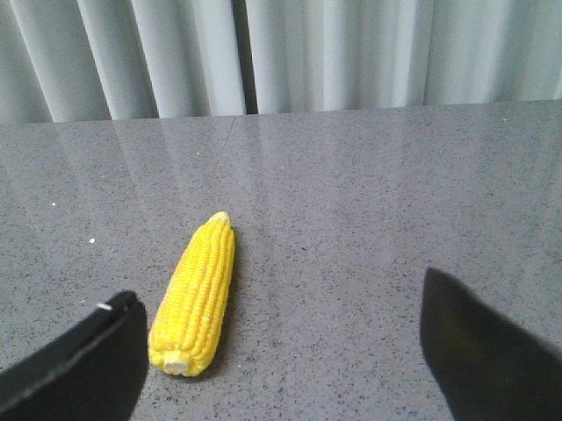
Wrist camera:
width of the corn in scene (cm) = 4.7
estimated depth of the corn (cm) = 30.4
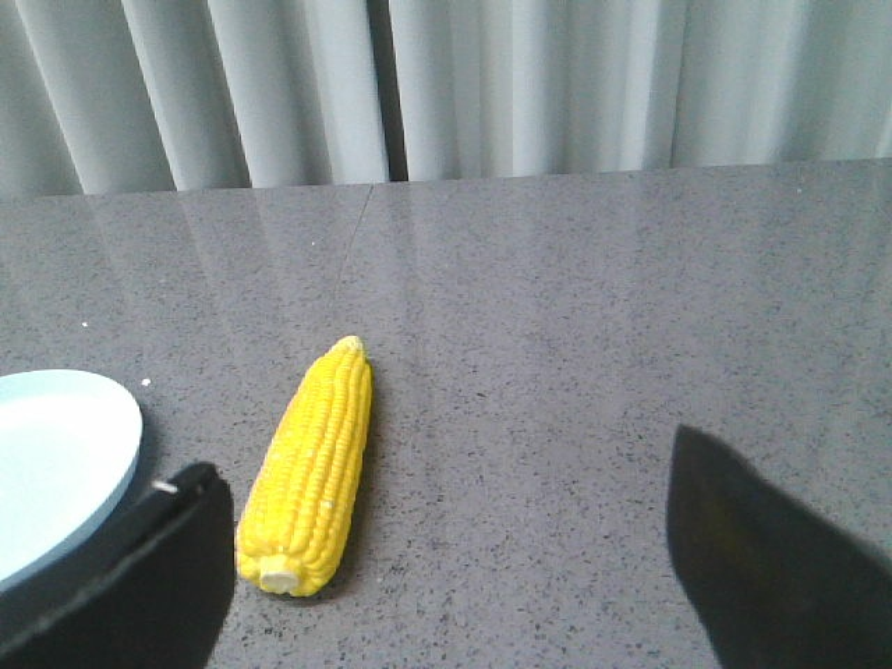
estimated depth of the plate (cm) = 43.9
